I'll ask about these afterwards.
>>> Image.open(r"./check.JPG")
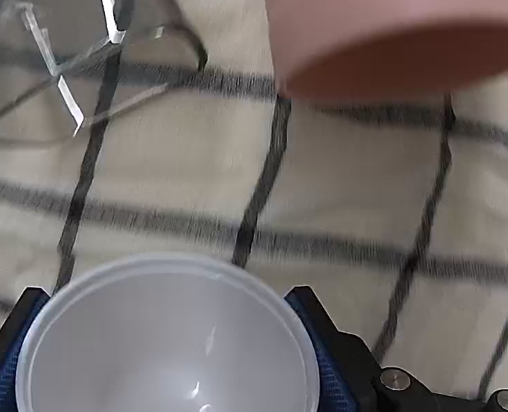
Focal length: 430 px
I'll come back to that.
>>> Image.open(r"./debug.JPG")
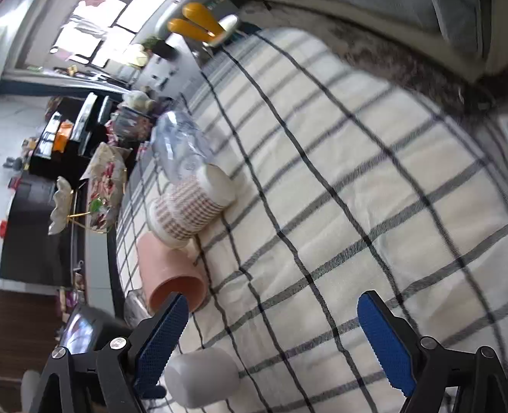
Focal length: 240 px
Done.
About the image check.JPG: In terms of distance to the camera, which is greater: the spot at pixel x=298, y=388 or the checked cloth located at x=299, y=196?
Looks like the checked cloth located at x=299, y=196.

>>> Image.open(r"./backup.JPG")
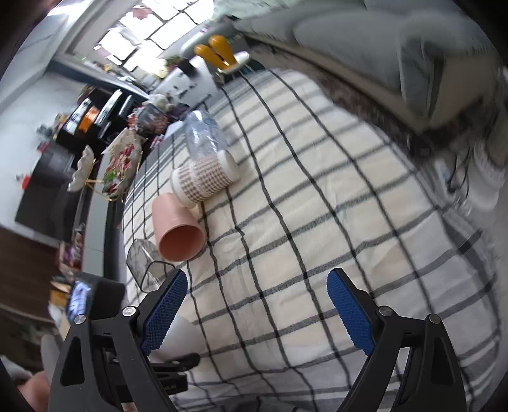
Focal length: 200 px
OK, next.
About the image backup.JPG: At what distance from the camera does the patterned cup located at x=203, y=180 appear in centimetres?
26.7 cm from the camera.

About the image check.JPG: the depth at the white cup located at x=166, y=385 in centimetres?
Depth: 9.3 cm.

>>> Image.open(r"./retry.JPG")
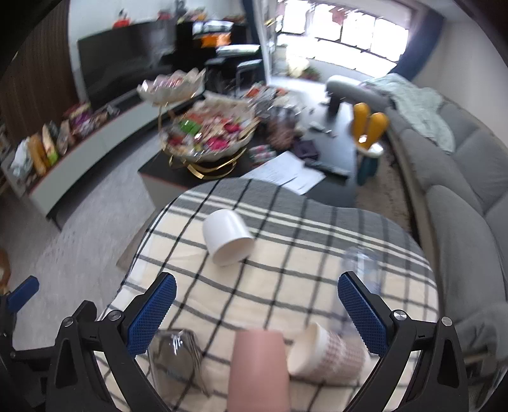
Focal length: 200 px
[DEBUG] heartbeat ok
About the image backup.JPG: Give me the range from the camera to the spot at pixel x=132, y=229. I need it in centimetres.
It's about 42.8 cm away.

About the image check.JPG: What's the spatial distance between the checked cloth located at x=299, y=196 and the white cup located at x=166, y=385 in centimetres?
About 7.3 cm.

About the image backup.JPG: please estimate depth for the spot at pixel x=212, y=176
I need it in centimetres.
I'd say 26.6 cm.

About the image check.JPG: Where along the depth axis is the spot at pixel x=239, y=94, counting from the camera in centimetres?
The camera is 13.6 cm from the spot at pixel x=239, y=94.

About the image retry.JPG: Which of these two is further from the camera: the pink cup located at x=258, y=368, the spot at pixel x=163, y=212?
The spot at pixel x=163, y=212 is further away.

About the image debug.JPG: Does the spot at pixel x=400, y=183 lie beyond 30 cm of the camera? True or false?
False

